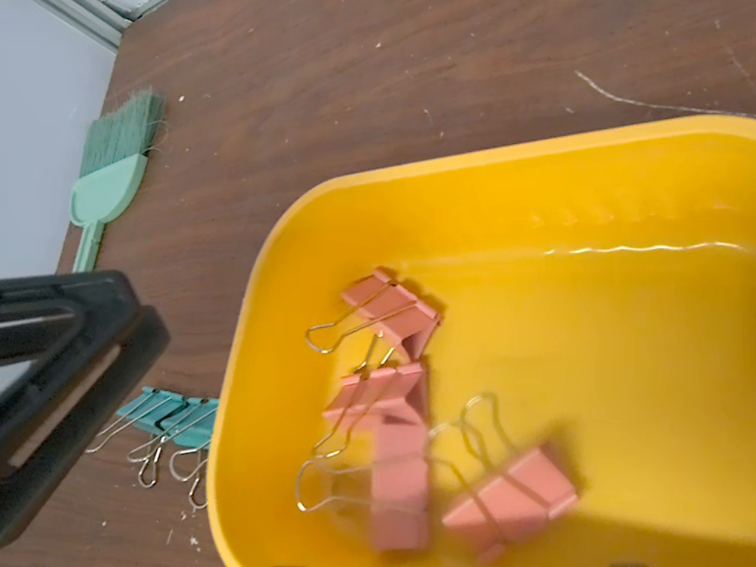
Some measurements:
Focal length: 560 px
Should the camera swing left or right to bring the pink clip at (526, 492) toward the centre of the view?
right

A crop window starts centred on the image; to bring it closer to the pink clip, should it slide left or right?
right

